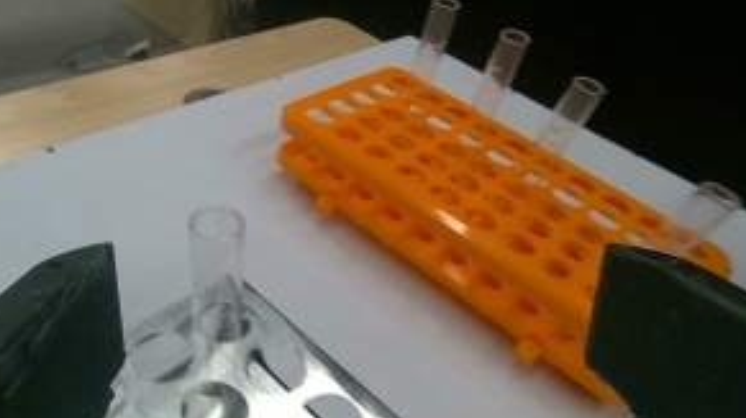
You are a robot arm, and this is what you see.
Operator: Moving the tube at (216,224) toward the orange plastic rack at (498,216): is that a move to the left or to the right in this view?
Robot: right
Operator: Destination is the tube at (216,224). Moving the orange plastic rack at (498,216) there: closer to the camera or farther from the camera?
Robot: closer
